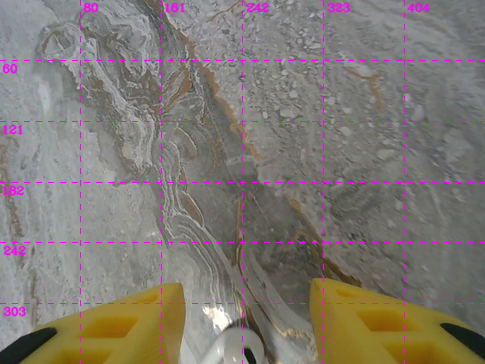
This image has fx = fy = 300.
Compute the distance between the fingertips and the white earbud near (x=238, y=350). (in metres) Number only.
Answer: 0.025
